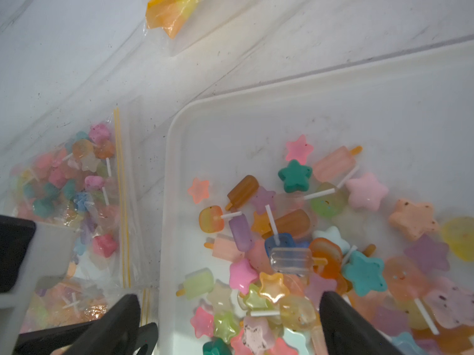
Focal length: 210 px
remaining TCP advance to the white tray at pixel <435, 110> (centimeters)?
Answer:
Estimated 8.1 centimeters.
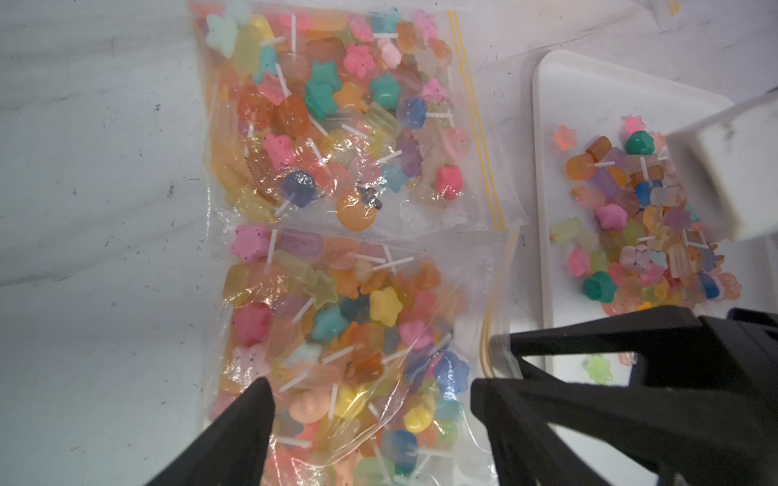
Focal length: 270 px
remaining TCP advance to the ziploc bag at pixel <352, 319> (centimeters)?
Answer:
Estimated 6.6 centimeters.
